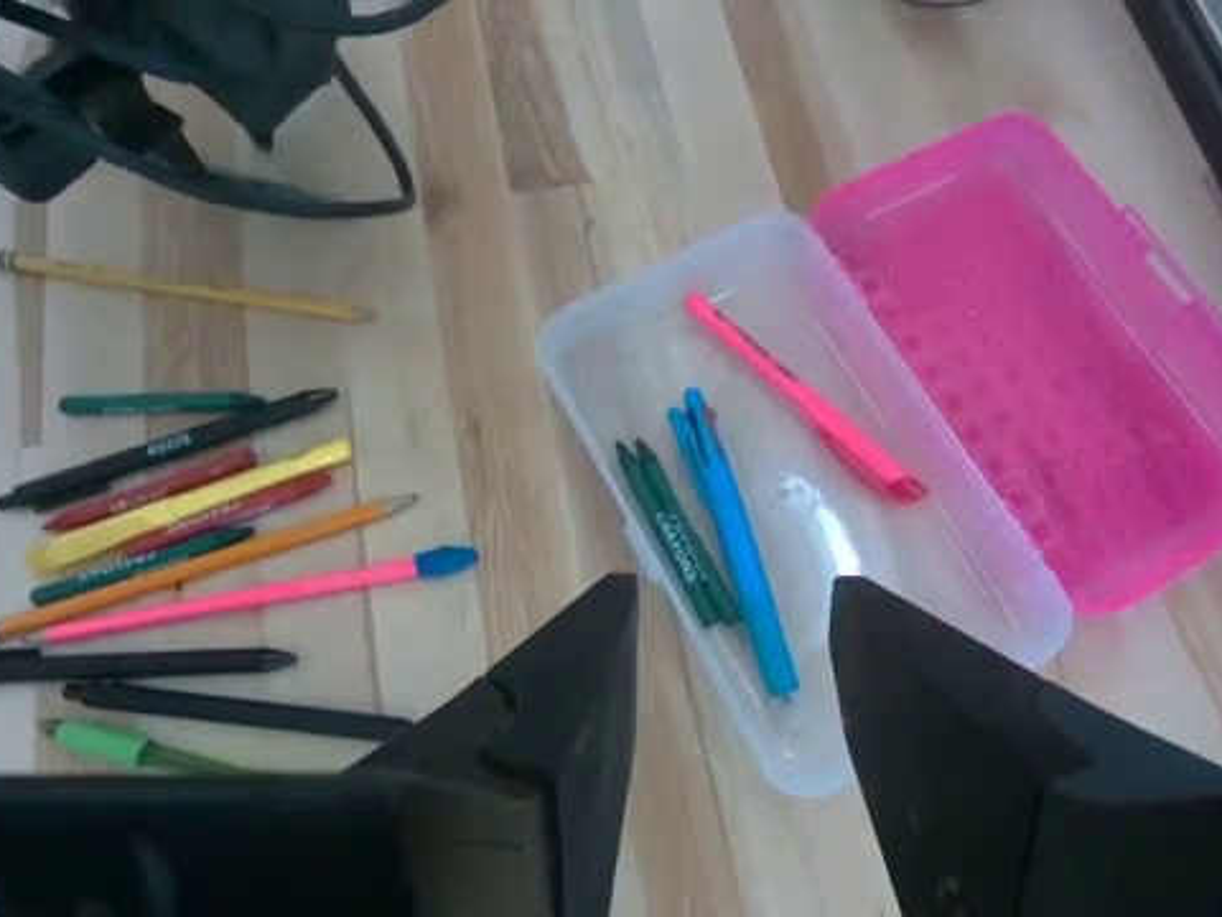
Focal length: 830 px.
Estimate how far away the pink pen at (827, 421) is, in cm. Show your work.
True size: about 13.5 cm
Opposite edges: (689, 293), (912, 501)
Size in the image = sqrt((912 - 689)^2 + (501 - 293)^2) = 305 px
Distance from the camera = focal length * true size / size in the image = 830 * 13.5 / 305 = 36.7 cm
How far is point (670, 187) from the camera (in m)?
0.413
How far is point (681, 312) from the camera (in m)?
0.384
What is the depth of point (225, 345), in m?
0.376
